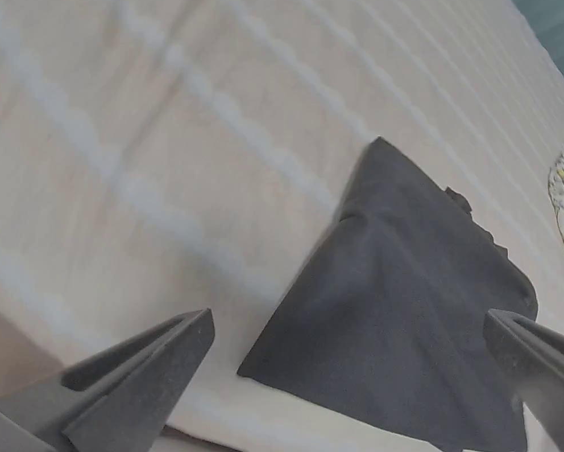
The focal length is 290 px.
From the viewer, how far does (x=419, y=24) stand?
1.028 ft

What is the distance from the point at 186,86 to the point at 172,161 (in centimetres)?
5.2

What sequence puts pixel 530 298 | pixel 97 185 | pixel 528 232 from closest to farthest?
pixel 97 185, pixel 530 298, pixel 528 232

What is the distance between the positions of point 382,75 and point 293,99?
0.117 m

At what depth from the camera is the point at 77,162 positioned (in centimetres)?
14.7

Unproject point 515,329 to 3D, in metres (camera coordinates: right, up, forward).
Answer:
(0.064, -0.033, 0.067)

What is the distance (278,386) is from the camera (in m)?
0.162

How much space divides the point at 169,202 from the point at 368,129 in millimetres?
171

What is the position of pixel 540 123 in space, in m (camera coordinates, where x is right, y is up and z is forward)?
(0.592, 0.220, 0.488)

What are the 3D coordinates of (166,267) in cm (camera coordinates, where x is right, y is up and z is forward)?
(-6.3, -2.3, 16.1)

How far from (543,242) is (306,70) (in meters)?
0.477

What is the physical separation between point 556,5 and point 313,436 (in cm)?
181.0

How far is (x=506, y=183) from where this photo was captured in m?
0.344

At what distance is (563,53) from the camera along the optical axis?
3.002 feet

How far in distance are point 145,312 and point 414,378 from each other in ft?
0.601

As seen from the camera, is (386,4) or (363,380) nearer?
(363,380)

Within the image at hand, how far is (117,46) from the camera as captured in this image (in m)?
0.159

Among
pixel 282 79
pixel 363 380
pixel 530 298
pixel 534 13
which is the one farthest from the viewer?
pixel 534 13

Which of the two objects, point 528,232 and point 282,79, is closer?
point 282,79

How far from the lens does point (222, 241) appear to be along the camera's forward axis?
0.575ft

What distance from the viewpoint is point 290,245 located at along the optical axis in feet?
0.635

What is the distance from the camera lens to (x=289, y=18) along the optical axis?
219 millimetres

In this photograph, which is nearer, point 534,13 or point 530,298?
point 530,298
